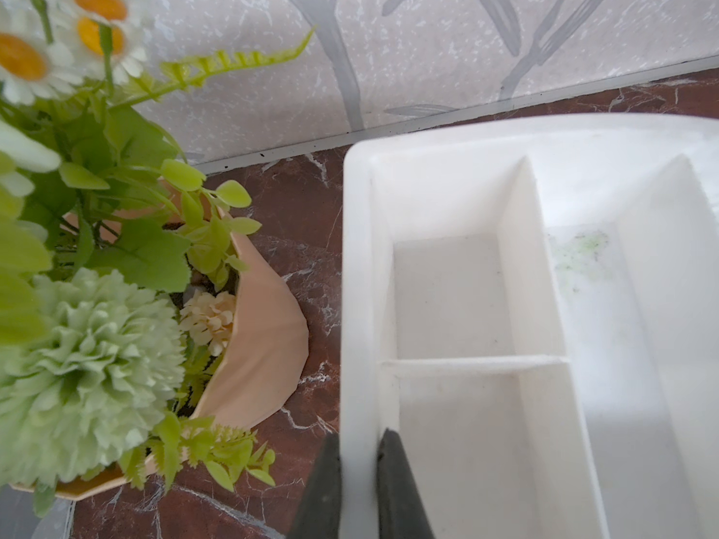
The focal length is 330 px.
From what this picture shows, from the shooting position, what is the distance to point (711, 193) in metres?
0.14

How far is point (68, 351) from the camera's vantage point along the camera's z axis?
95 mm

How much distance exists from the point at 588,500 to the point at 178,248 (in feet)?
0.56

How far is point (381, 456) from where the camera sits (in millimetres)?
84

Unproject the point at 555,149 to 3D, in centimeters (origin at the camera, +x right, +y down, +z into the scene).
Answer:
(7.2, -4.2, 11.9)

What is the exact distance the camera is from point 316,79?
0.40 metres

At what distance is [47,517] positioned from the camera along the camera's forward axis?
0.38 metres

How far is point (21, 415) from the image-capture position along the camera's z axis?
9.2cm

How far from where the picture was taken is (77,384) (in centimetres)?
9.9

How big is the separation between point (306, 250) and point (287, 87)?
195mm

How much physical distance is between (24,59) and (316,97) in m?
0.38

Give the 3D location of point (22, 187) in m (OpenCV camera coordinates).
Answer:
(-0.089, -0.020, 0.086)

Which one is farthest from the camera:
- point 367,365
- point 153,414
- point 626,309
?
point 626,309

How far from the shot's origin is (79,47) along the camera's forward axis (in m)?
0.09

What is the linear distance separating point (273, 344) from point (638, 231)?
0.23 meters

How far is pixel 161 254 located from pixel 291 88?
342mm

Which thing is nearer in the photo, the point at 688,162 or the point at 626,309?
the point at 688,162

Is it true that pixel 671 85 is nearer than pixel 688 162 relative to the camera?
No

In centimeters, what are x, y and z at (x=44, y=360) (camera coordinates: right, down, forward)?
(-8.8, 2.4, 9.2)

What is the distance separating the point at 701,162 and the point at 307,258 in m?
0.34

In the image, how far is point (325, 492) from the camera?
0.07 meters

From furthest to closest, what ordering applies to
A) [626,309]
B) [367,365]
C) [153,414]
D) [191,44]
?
[191,44] > [626,309] > [153,414] > [367,365]

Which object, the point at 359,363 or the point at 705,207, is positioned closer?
the point at 359,363
